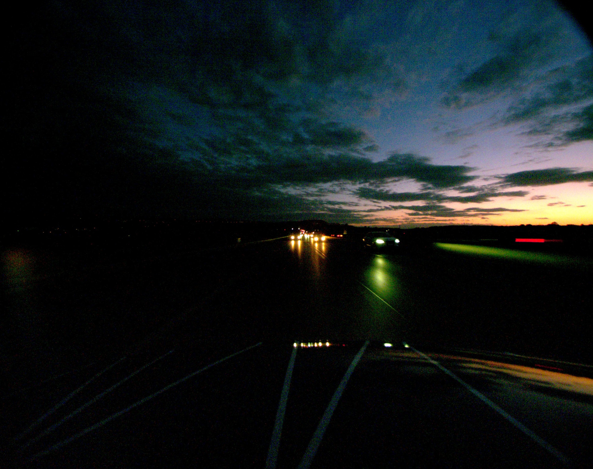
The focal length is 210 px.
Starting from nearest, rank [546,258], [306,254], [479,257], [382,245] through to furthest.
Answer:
[546,258] < [479,257] < [306,254] < [382,245]

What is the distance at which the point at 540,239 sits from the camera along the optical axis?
19565 millimetres

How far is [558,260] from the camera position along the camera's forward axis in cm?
767

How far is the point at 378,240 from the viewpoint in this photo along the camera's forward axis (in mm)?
19197

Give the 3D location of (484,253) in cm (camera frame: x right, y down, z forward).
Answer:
(961, 83, 1073)

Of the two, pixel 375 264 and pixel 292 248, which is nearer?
pixel 375 264

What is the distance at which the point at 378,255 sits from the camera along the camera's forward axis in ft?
47.6

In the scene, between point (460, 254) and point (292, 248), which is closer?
point (460, 254)

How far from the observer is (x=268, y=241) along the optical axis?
41.3 meters

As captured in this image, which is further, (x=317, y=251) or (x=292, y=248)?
(x=292, y=248)

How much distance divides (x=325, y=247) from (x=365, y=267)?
14919 mm

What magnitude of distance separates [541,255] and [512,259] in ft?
3.64

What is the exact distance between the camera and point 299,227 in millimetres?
63257

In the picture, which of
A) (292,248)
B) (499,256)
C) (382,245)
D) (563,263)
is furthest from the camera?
(292,248)

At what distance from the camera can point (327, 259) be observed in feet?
44.8

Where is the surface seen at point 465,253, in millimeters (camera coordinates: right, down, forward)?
(9590, 930, 11872)

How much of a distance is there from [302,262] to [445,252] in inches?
370

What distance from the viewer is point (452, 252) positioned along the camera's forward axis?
12.8m

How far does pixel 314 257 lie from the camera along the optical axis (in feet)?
48.9

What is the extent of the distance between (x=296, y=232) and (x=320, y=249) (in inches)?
1492

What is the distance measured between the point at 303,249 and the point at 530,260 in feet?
57.0

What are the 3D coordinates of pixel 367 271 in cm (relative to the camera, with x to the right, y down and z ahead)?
(307, 150, 913)

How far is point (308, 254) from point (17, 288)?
1445 cm
